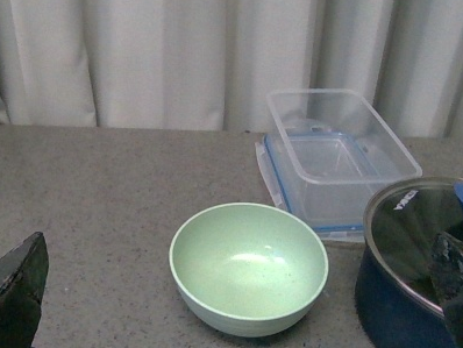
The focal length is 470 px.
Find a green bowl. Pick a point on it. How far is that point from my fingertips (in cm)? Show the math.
Where the fingertips would meet: pixel (228, 244), depth ≈ 10.0 cm
Green bowl: pixel (249, 262), depth ≈ 44.6 cm
Ahead = object depth − fingertip depth = 44.6 − 10.0 = 34.6 cm
Right of the fingertips ≈ 4.8 cm
Down from the fingertips ≈ 9.6 cm
Total distance = √(ahead² + right² + down²) = √(34.6² + 4.8² + 9.6²) = 36.2 cm
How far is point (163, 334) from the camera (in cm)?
39.0
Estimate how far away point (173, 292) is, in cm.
42.9
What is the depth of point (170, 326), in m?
0.397
